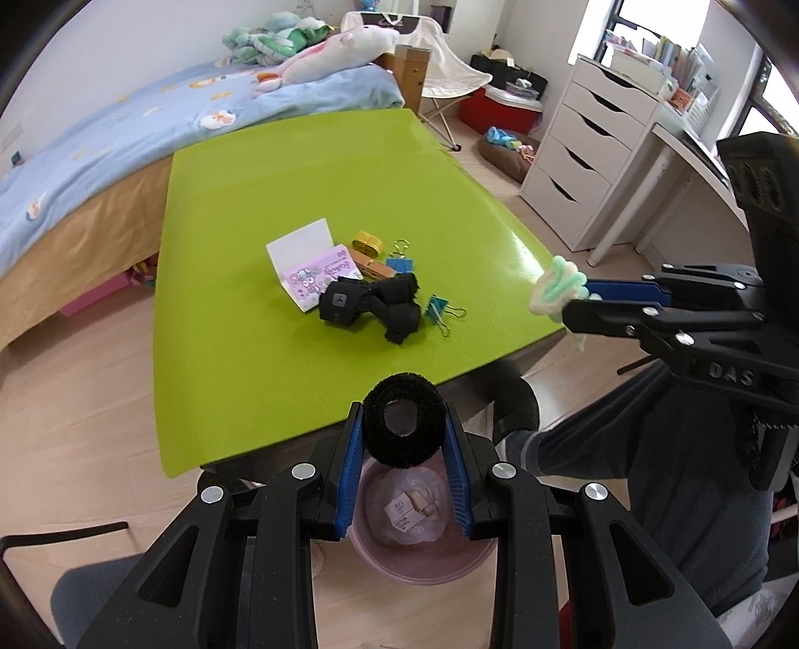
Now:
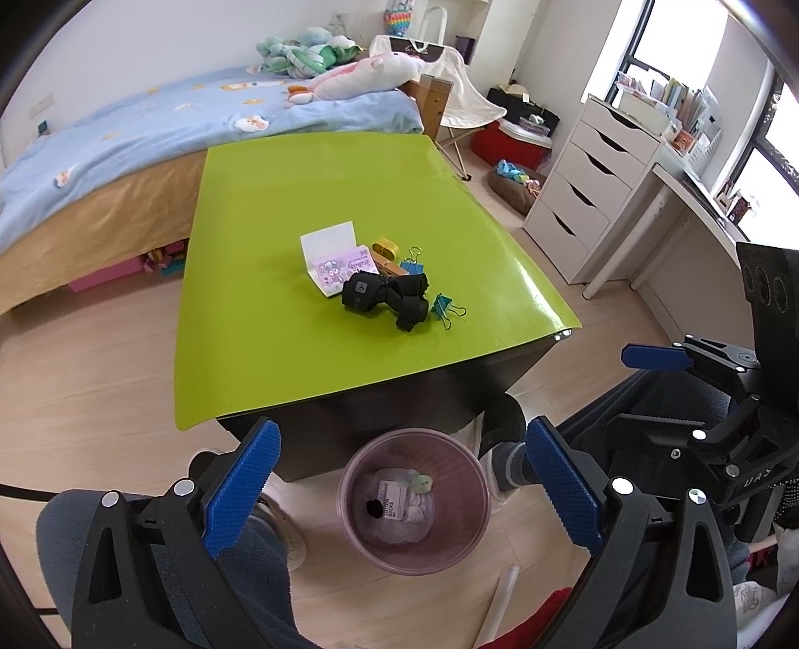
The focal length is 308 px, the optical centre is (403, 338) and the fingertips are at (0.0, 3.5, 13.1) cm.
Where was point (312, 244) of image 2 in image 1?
[282, 252]
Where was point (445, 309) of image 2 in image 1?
[440, 313]
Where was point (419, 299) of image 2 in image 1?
[409, 306]
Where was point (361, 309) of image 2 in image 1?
[344, 323]
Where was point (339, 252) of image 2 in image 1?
[313, 257]
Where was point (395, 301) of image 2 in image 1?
[381, 311]
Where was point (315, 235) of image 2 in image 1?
[284, 240]
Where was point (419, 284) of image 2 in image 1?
[407, 288]
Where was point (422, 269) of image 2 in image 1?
[411, 266]
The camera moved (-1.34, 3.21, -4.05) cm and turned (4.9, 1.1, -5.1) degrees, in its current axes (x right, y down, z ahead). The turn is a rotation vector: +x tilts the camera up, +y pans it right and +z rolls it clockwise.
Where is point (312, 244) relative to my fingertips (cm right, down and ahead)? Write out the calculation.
Match in image 1: (282, 252)
Lens distortion: too large to triangulate
Estimated depth ≈ 29.8 cm
Right of the camera ≈ -9.4 cm
Down from the camera ≈ -9.6 cm
From the fingertips = (right, down, depth) - fingertips = (-9.4, -9.6, 29.8) - (0.0, 3.5, 13.1) = (-9.4, -13.1, 16.7) cm
Would closing now pinch that exact spot? no
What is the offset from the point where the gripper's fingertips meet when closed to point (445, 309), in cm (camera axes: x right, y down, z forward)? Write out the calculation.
Match in image 1: (440, 313)
Lens distortion: small
With the camera's turn undone = (440, 313) rotated by (-4.9, -1.1, 5.1) degrees = (435, 342)
Disparity in y = 342 - 309 = 33 px
Pixels from centre = 342 - 338 = 4 px
Depth = (focal length · move down - pixels from centre · move ahead) / disparity = (308 · 3.21 - 4 · (-4.05)) / 33 = (988.68 - (-16.2)) / 33 = 1004.88 / 33 = 30.5 cm
Right of the camera = (x - centre x) · depth / focal length = (445 - 403) · 30.5 / 308 = 4.2 cm
Down from the camera = (y - centre y) · depth / focal length = (309 - 338) · 30.5 / 308 = -2.9 cm
From the fingertips = (right, down, depth) - fingertips = (4.2, -2.9, 30.5) - (0.0, 3.5, 13.1) = (4.2, -6.4, 17.4) cm
Would closing now pinch that exact spot? no
